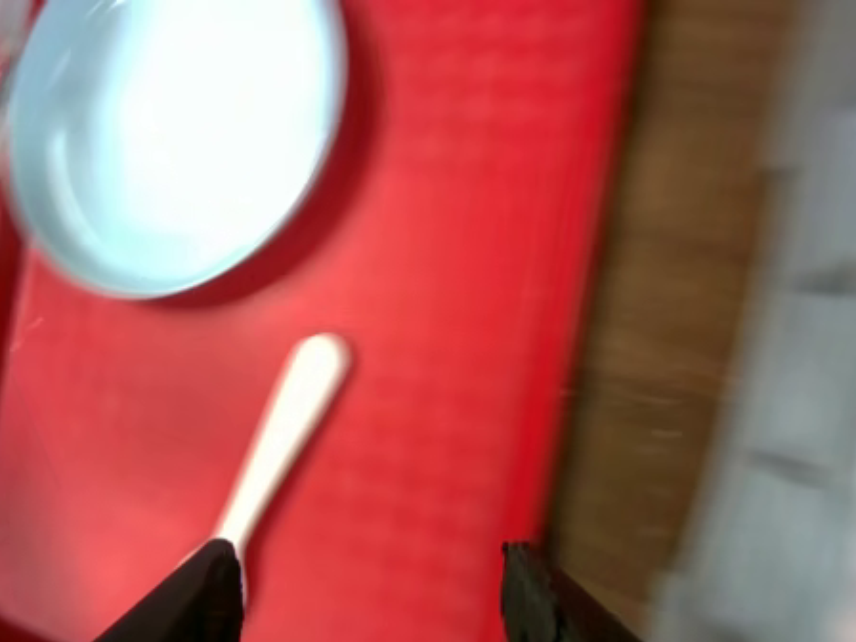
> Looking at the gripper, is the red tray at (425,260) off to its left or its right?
Right.
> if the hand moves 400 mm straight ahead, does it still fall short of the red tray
No.
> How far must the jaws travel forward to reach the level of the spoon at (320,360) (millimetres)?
172 mm.
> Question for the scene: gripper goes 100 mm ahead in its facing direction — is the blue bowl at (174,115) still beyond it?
Yes.
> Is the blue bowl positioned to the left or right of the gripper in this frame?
Left.
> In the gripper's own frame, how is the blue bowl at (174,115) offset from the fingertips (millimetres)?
Left by 99 mm, then up by 46 mm, then forward by 252 mm.
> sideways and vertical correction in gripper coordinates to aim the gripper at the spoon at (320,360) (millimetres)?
Left by 23 mm, then down by 49 mm.
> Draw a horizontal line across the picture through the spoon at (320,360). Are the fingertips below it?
Yes.
